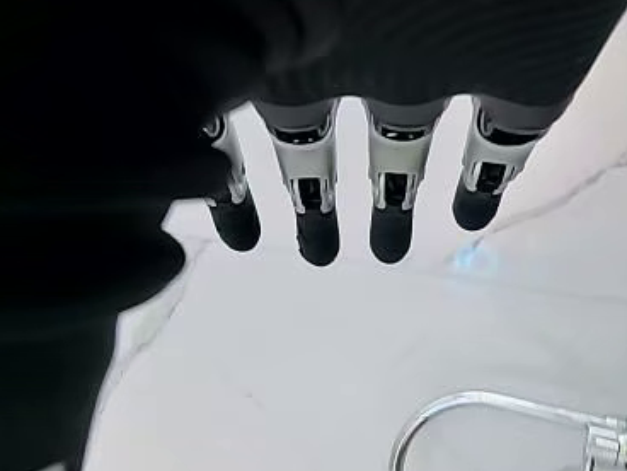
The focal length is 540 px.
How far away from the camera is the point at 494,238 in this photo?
654mm

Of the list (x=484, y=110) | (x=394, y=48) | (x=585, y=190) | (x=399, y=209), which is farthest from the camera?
(x=585, y=190)

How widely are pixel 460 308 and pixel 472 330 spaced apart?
0.107 ft

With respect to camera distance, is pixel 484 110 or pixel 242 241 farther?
pixel 242 241

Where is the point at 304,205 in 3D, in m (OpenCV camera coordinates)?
(-0.002, -0.008, 0.163)

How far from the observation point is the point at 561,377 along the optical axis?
62.4 cm

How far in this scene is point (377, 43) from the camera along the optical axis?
81 mm

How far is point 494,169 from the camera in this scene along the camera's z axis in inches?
5.88

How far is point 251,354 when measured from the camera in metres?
0.808

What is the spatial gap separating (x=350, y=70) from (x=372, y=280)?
0.641m

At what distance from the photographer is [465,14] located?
77 mm

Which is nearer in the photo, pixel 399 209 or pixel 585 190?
pixel 399 209

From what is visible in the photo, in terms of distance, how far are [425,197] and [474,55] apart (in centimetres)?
61.5

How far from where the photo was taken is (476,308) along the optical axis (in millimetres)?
664

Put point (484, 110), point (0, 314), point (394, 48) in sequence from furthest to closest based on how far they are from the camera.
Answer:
1. point (484, 110)
2. point (394, 48)
3. point (0, 314)

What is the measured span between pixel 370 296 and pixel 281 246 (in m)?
0.148

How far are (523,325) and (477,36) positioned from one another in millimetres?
625

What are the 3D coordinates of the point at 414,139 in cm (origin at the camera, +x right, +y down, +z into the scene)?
(2.5, -2.3, 13.3)

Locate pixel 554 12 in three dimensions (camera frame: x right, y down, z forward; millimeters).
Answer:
(33, -30, 76)

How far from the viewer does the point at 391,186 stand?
0.516 ft

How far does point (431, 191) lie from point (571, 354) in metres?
0.265

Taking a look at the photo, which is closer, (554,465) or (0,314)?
(0,314)

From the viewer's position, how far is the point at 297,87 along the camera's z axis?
9.0cm
